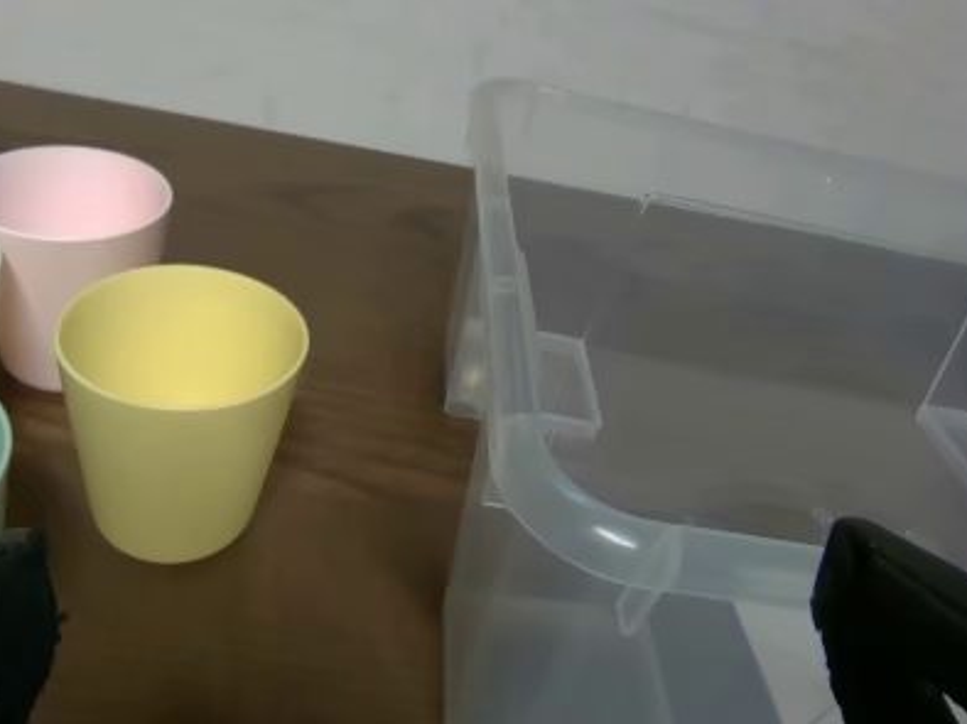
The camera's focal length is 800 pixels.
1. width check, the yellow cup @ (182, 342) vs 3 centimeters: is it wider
Yes
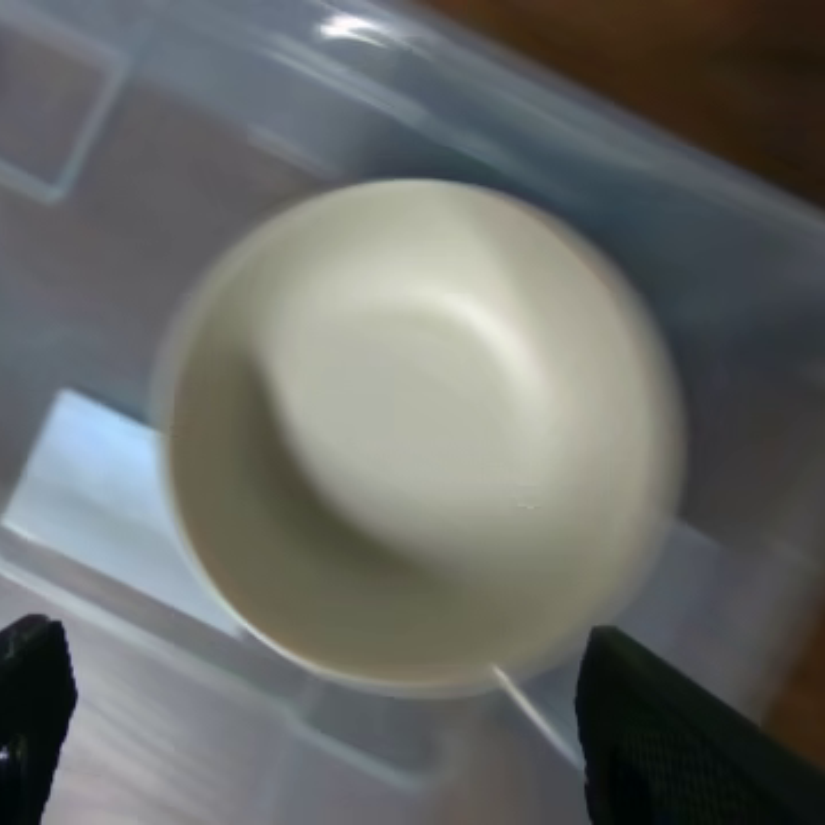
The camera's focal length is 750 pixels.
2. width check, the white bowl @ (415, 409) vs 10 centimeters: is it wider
Yes
